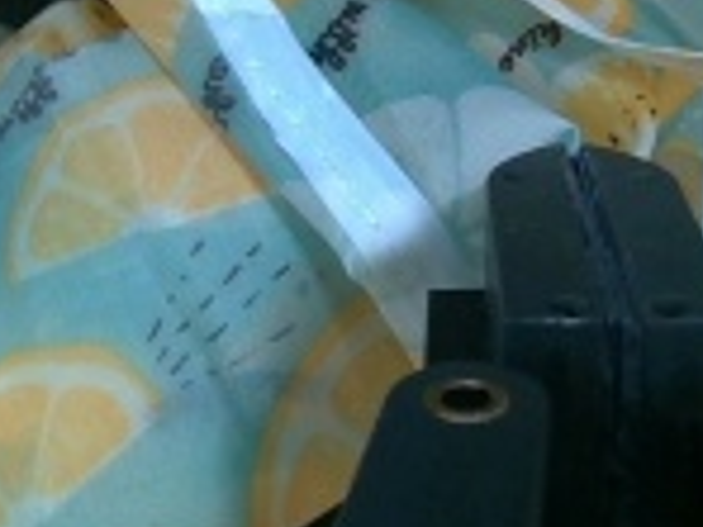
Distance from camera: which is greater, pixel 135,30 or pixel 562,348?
Pixel 135,30
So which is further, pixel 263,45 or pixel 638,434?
Pixel 263,45
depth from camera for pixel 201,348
11.6 cm
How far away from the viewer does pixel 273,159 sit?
12.1 cm
